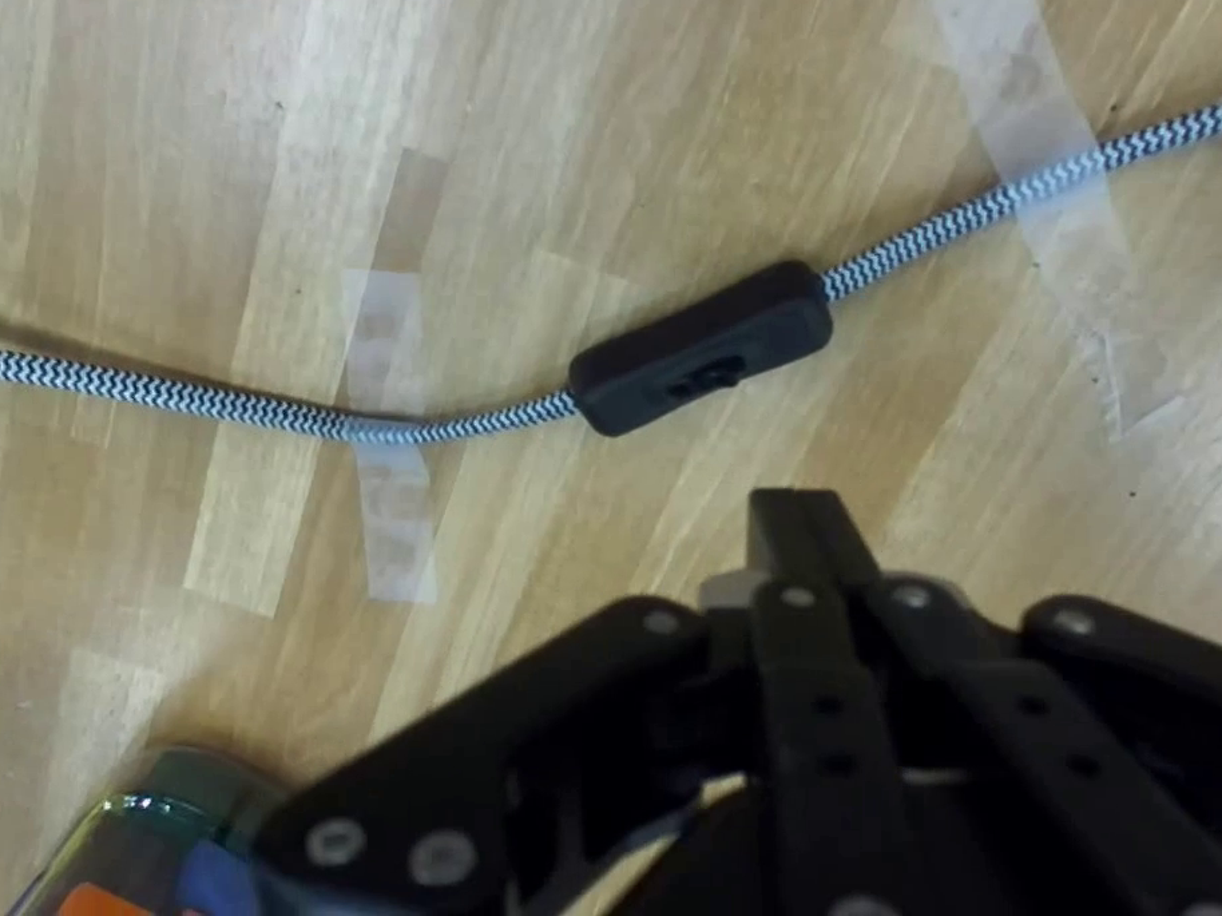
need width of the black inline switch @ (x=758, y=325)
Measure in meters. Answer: 0.019 meters
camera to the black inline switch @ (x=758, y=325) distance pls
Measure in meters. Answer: 0.201 meters
